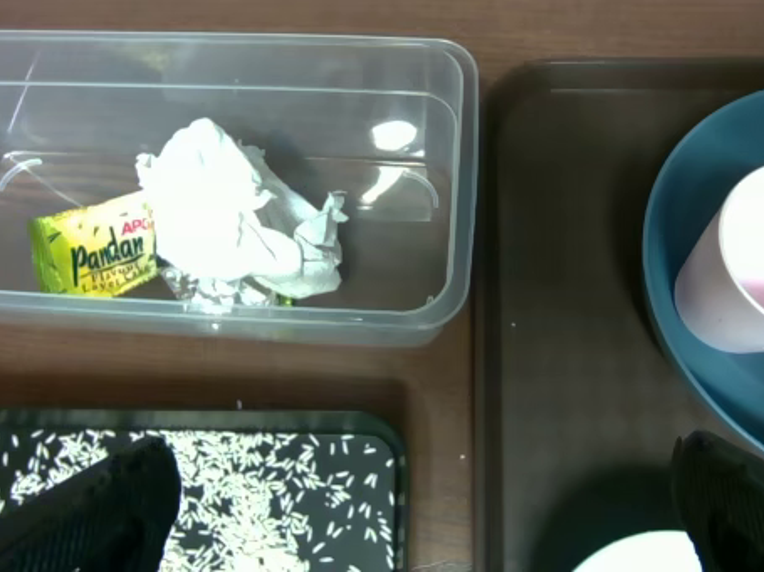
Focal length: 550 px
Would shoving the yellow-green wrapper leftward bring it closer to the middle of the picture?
No.
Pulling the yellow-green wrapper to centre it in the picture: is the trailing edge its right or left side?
Left.
